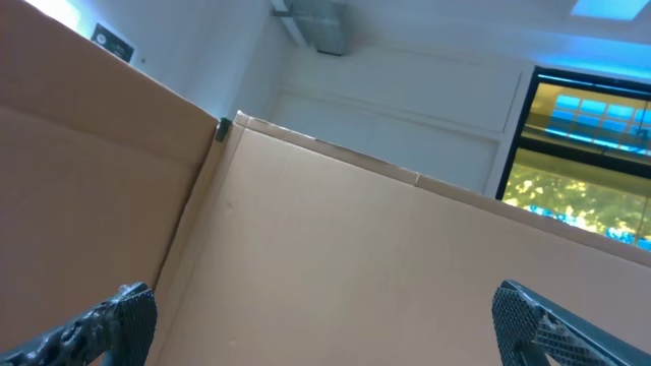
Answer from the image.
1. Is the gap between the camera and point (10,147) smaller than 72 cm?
yep
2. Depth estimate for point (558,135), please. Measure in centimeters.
Point (558,135) has a depth from the camera of 206.8 cm.
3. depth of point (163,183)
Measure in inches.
The depth of point (163,183) is 28.8 in.
